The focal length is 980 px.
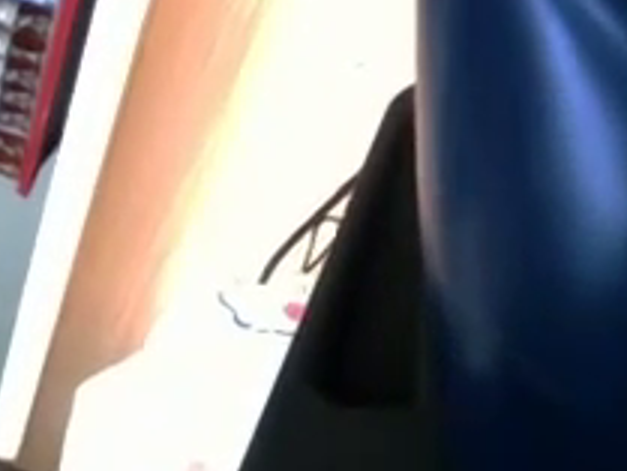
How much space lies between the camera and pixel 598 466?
6.2 cm

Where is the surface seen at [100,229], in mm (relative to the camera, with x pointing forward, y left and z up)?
(500, 100, 4)

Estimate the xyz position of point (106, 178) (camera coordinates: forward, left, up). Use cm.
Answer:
(47.0, 9.2, 2.7)

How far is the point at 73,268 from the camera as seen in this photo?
0.521m

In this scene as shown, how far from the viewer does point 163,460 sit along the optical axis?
1.416 feet

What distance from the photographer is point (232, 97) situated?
44.8 centimetres

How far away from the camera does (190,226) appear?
50.8 cm

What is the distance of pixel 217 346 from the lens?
0.345 meters

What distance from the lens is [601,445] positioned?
0.061 metres

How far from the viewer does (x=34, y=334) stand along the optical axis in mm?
574

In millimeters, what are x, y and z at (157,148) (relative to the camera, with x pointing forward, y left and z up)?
(461, 68, 41)

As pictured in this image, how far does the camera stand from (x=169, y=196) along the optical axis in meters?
0.487
